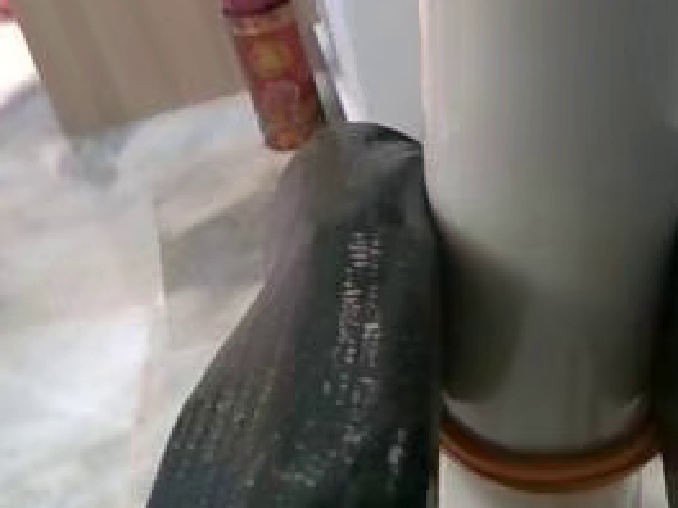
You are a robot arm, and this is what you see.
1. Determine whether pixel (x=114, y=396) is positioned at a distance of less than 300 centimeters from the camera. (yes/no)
Yes.
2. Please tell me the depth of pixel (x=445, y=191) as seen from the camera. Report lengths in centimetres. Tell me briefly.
Roughly 7.8 centimeters.
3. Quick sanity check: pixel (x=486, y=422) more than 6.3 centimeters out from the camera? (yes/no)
Yes.
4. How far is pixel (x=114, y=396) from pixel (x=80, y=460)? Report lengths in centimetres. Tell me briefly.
Around 8.7 centimeters, point to point.
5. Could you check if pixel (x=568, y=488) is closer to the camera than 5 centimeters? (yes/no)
No.
